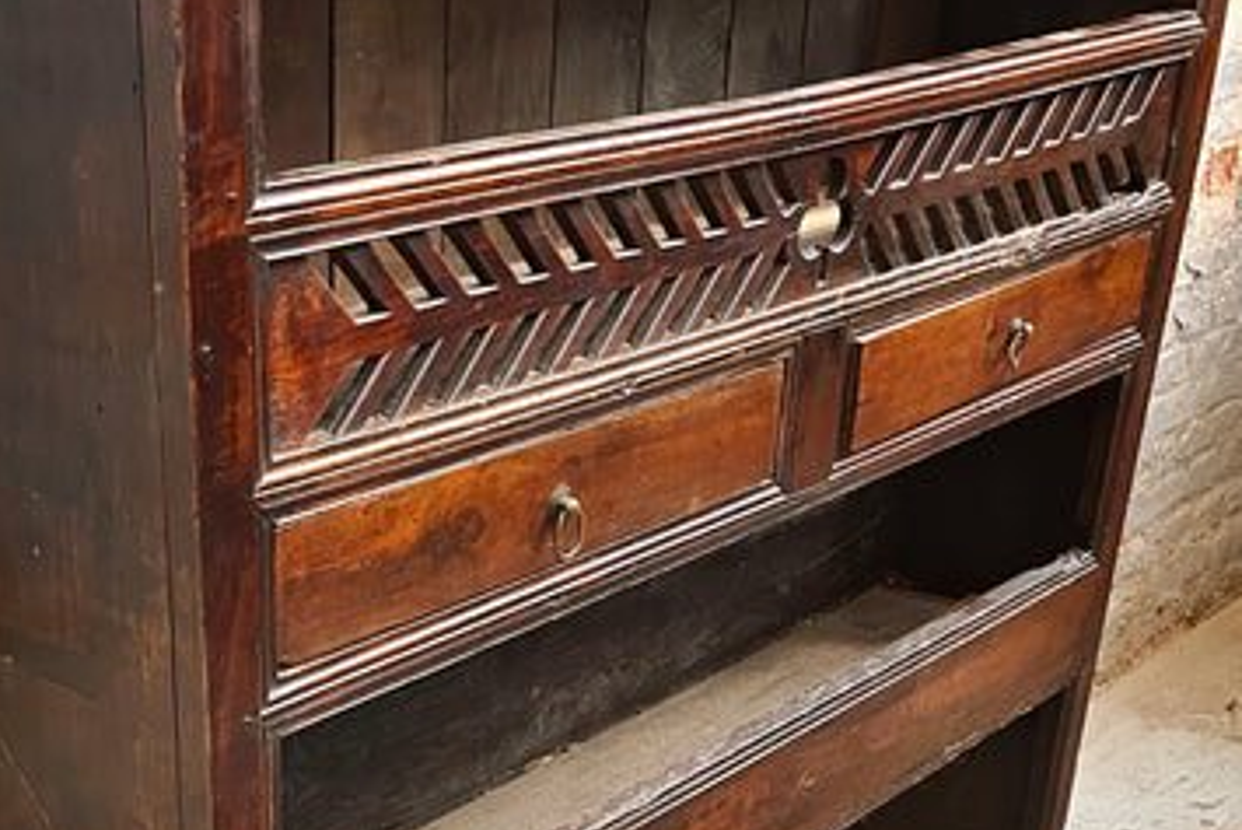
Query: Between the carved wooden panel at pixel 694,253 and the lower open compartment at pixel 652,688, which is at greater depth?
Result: lower open compartment
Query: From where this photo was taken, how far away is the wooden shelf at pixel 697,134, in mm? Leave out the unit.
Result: 2645
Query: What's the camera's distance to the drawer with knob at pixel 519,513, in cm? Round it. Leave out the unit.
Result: 263
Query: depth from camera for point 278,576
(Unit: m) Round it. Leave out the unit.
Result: 2.42
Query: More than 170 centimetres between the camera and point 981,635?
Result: Yes.
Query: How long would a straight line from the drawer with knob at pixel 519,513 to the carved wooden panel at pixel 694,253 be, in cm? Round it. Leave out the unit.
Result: 32
